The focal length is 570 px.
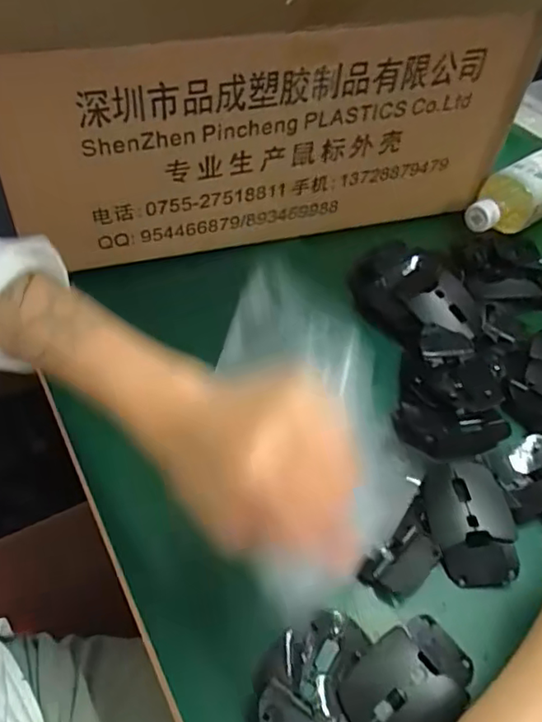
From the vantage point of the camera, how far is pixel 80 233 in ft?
1.679

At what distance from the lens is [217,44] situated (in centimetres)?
42.7

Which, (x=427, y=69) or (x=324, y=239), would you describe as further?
(x=324, y=239)

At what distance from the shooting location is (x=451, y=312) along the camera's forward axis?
522 mm

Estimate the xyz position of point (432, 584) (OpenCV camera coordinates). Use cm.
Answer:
(10.7, 15.0, 39.4)

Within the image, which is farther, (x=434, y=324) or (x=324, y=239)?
(x=324, y=239)

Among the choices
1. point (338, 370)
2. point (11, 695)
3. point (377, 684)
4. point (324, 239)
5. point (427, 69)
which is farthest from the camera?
point (324, 239)

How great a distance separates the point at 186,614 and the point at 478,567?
0.199 metres

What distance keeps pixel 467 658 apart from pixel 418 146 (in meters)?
0.451

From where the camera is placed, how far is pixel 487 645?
375 mm

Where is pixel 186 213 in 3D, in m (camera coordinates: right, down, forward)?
(-0.082, -0.142, 0.535)

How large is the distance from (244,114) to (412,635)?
414 millimetres

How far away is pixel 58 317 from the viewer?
0.332m

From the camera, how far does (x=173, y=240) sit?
1.817 feet

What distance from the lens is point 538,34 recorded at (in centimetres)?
52.7

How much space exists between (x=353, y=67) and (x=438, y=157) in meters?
0.157

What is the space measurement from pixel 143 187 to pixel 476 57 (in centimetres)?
31.9

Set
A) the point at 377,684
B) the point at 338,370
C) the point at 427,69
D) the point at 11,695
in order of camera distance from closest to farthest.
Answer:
the point at 338,370, the point at 377,684, the point at 11,695, the point at 427,69

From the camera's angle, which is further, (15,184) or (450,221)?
(450,221)

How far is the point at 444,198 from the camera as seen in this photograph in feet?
2.104

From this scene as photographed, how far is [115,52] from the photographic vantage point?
0.404m

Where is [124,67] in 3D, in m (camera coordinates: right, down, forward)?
(-0.110, -0.220, 0.414)
